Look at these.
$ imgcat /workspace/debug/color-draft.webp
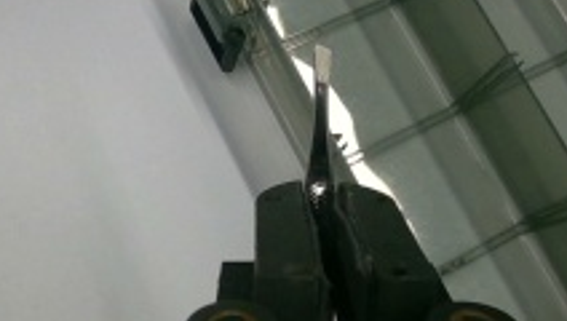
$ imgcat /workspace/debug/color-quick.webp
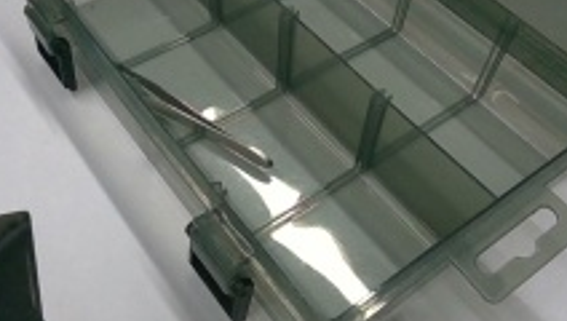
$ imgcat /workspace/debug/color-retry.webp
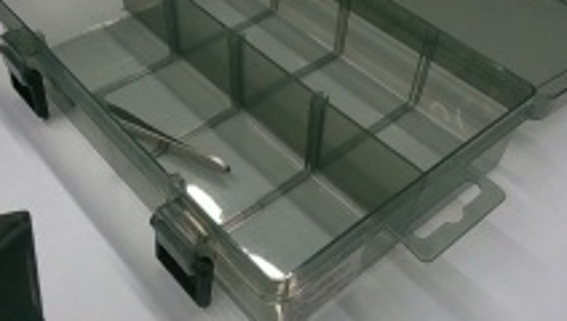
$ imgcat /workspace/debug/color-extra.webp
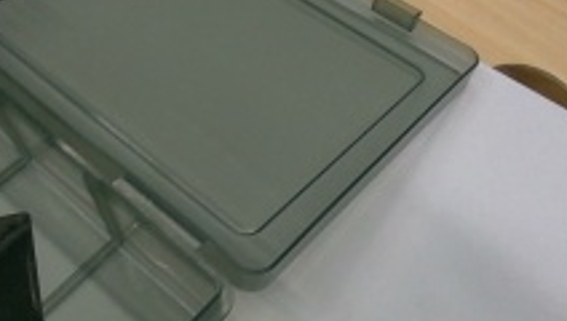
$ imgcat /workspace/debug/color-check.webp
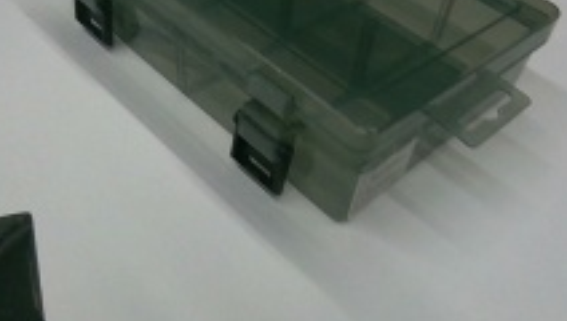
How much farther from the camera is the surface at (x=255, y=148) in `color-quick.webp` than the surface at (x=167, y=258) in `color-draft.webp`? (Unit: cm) 3.1 cm
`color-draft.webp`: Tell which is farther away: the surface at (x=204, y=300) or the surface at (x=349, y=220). the surface at (x=204, y=300)
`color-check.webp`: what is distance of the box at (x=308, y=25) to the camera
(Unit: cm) 27.5 cm
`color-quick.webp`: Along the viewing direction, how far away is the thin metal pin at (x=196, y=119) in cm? 22.4 cm
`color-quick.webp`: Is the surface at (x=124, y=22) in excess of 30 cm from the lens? no
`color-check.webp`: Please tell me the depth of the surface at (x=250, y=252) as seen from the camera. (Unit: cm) 21.0 cm
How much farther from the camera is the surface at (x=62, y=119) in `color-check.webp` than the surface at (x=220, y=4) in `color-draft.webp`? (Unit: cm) 6.7 cm
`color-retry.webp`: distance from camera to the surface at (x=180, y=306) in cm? 19.7 cm
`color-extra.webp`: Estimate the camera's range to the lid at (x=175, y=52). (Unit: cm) 23.4 cm
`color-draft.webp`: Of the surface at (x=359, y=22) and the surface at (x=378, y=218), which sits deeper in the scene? the surface at (x=359, y=22)
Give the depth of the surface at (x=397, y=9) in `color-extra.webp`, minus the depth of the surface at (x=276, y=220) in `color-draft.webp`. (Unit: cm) 14.8 cm
